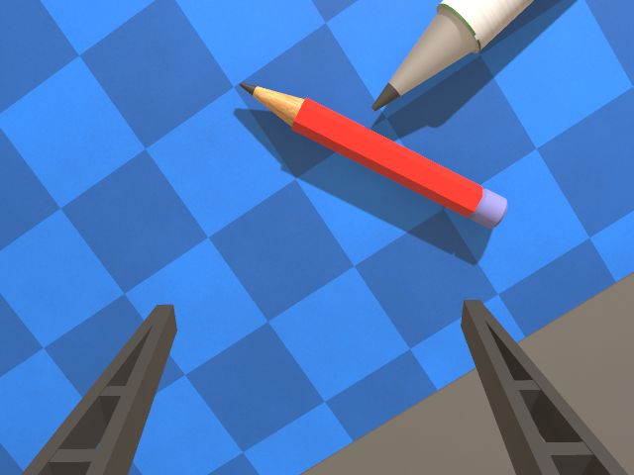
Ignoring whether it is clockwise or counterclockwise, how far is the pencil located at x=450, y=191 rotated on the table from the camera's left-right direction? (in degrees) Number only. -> 26
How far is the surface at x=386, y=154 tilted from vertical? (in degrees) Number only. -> 89
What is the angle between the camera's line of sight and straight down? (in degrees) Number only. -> 10
